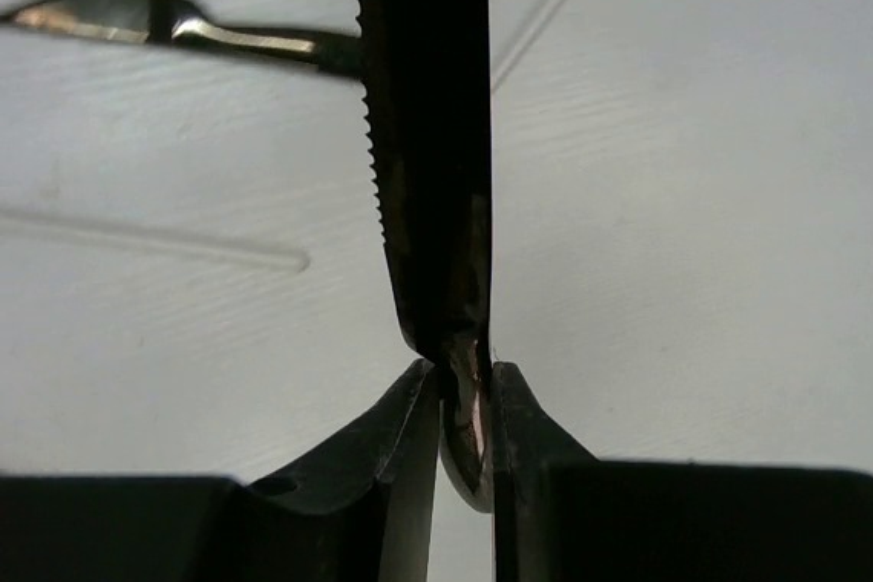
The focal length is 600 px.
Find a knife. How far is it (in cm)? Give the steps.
Position in the image: (114, 13)
Opposite edges: (181, 48), (188, 1)
Apparent size = √((188 - 181)² + (48 - 1)²) = 48 px
True size ≈ 1.7 cm
Distance from the camera = focal length · true size / apparent size = 600 · 1.7 / 48 = 21.2 cm
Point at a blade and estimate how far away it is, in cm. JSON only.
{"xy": [426, 98], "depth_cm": 8.6}
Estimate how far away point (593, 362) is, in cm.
28.5
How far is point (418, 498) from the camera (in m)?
0.110
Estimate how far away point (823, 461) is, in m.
0.329
